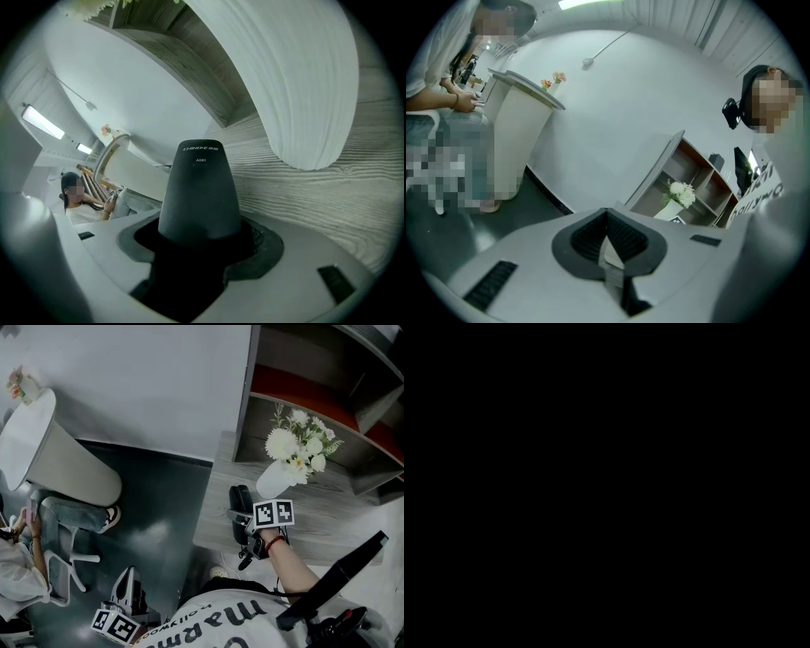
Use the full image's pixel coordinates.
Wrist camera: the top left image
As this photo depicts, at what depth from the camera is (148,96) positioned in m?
0.355

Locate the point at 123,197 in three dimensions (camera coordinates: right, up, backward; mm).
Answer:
(-644, -303, -645)

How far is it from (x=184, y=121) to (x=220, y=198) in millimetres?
443

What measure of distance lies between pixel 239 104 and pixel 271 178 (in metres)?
0.211

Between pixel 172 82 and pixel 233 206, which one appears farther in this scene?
pixel 172 82

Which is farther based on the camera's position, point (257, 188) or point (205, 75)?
point (205, 75)

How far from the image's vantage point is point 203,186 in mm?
81

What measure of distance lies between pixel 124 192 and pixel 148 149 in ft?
1.952

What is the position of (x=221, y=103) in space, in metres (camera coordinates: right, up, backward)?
(0.049, 0.140, -0.202)

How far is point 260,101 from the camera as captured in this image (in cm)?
6.0

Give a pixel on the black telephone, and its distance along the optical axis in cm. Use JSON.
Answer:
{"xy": [201, 189], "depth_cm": 7.9}

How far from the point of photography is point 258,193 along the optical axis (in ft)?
0.294

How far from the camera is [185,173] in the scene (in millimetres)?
87

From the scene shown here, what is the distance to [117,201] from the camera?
617 millimetres

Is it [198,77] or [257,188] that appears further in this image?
[198,77]

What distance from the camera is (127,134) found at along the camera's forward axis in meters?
0.817

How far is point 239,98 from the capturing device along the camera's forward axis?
0.776 feet

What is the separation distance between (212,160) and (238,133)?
0.104 metres
